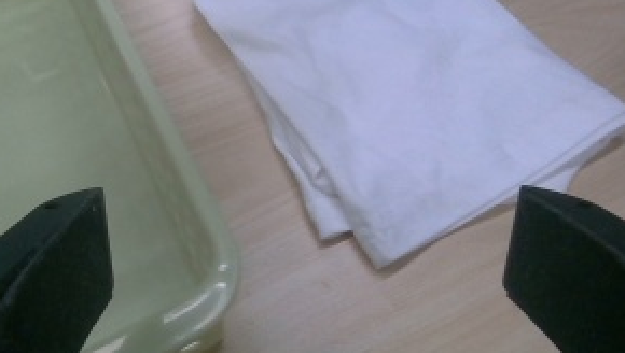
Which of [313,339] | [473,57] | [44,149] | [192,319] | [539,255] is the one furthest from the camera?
[473,57]

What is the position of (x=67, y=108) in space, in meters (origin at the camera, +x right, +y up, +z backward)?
(-0.133, 0.037, -0.240)

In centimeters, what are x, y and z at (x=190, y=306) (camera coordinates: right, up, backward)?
(-3.0, -3.2, -11.2)

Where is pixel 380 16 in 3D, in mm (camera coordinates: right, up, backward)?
(40, 97, -288)

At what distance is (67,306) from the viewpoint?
7.5 cm

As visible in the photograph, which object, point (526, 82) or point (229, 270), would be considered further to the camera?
point (526, 82)

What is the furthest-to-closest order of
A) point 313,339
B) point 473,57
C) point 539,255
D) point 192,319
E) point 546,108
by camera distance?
point 473,57, point 546,108, point 313,339, point 192,319, point 539,255

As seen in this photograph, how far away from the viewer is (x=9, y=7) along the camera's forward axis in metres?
0.276

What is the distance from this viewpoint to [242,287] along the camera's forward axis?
20.1cm

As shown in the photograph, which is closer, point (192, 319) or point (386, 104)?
point (192, 319)

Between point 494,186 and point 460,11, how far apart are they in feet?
0.417

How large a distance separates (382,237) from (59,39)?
0.220 metres

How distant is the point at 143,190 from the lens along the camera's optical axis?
21.8cm

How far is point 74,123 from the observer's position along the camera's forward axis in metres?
0.235

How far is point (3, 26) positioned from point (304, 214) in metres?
0.220

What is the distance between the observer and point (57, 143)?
228 millimetres

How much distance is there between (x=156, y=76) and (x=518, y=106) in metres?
0.196

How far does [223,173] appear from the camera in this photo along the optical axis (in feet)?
0.754

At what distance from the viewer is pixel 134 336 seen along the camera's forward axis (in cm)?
10.7

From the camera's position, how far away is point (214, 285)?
0.115 meters

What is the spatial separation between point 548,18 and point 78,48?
0.294m

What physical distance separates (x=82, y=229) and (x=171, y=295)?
4.81 inches

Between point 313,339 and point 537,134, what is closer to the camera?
point 313,339
